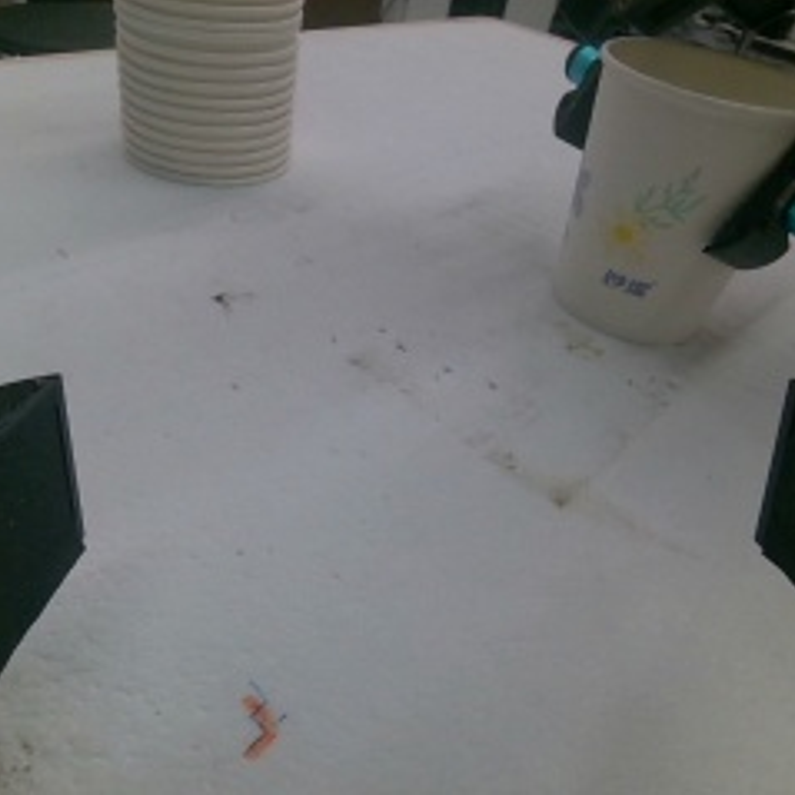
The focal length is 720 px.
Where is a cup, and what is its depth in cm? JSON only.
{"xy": [703, 114], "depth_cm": 19.4}
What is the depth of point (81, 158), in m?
0.301
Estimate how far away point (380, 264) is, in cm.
26.6
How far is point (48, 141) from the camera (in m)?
0.311
